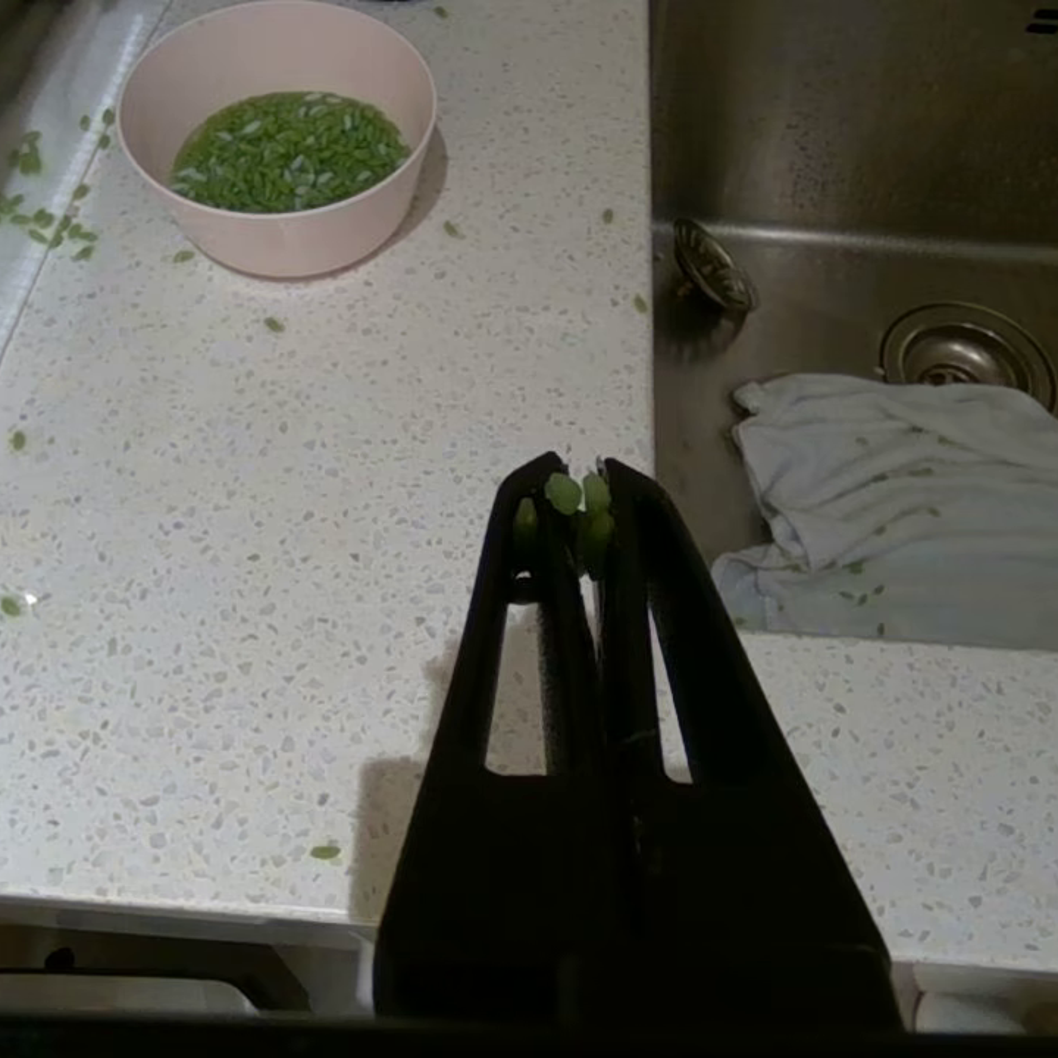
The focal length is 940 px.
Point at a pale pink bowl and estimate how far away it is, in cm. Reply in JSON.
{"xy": [276, 46], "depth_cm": 39.1}
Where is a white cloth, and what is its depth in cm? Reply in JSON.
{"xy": [982, 526], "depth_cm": 57.3}
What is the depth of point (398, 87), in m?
0.384
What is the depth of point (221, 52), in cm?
38.5
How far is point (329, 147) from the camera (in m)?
0.389
